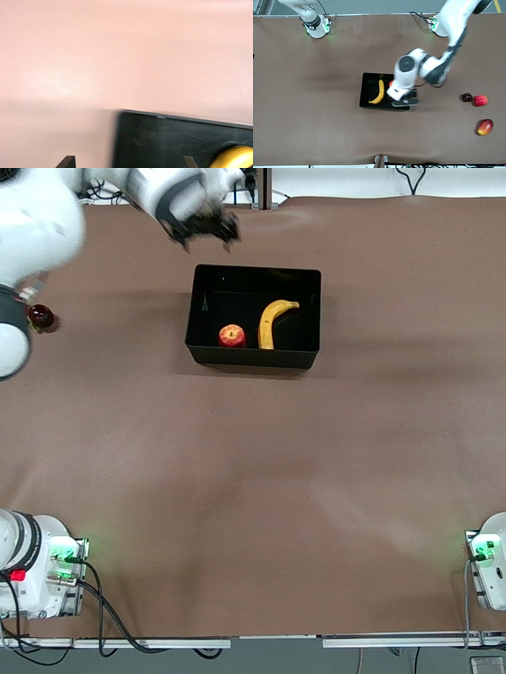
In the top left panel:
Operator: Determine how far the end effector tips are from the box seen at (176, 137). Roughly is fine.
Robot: ~8 in.
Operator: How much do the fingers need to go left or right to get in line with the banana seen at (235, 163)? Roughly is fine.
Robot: Right by 7 in.
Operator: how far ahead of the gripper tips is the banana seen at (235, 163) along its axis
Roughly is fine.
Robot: ~5 in.
